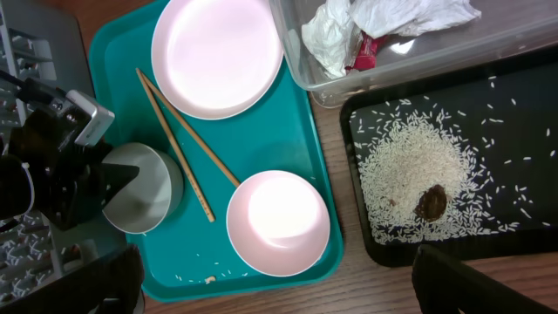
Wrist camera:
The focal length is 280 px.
[request] To center the gripper's aim on the plate at [215, 44], which vertical direction in the camera picture?
[reply] Up, in its own frame.
[request] remaining gripper advance to the plate at [215, 44]?
[reply] I'd say 331 millimetres.
[request] Is the teal tray at [266, 139] right of the gripper or left of it?
[reply] left
[request] State the lateral offset of the plate at [215, 44] with respect to the gripper tips.
[reply] Roughly 83 millimetres to the left for the plate at [215, 44].
[request] my fingertips and the pink bowl at [277, 215], less than 600 millimetres apart?
[reply] yes
[request] Give the along-axis distance from the fingertip plane to the teal tray at [266, 139].
[reply] Around 268 millimetres forward.
